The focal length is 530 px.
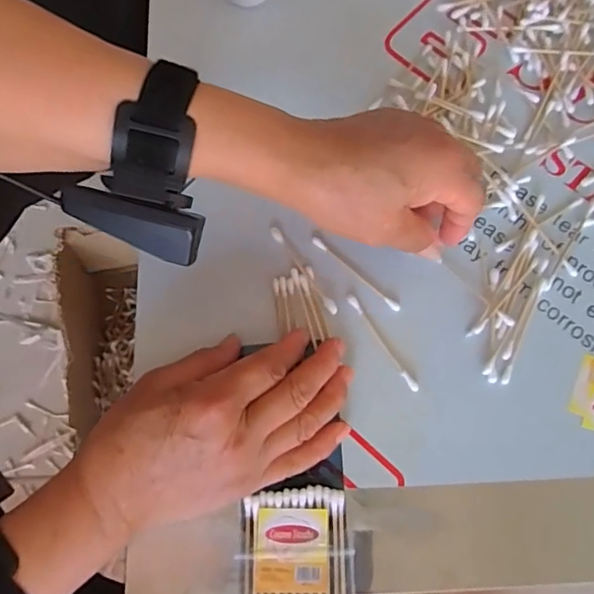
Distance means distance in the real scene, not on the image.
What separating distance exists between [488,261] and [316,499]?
0.613ft

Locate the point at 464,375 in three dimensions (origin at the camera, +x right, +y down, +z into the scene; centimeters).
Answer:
(10.4, 4.9, 32.8)

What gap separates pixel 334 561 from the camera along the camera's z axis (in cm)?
29.4

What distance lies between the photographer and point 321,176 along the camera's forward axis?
0.851 feet

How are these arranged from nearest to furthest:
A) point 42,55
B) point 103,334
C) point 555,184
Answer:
point 42,55 < point 555,184 < point 103,334

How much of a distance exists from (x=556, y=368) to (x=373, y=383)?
0.116m

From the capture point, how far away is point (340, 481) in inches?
12.24

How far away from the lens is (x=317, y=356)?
313 mm

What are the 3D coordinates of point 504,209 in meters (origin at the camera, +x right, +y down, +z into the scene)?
(0.140, -0.059, 0.359)

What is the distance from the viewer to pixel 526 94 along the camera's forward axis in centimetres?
38.1

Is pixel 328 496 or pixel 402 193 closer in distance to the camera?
pixel 402 193

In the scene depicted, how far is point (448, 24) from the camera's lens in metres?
0.406

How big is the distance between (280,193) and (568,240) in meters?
0.208

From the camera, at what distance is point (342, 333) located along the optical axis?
33.7 centimetres

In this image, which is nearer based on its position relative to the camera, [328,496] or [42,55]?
[42,55]

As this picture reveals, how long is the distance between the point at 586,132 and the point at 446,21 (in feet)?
0.441

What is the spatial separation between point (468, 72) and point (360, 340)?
212 millimetres

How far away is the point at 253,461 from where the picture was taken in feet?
0.928

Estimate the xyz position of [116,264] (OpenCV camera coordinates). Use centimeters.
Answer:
(-25.5, -4.6, 76.3)

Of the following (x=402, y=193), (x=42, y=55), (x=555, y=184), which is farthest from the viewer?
(x=555, y=184)

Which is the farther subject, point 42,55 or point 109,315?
point 109,315

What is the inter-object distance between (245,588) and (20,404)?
602 millimetres

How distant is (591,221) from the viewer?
35.7cm
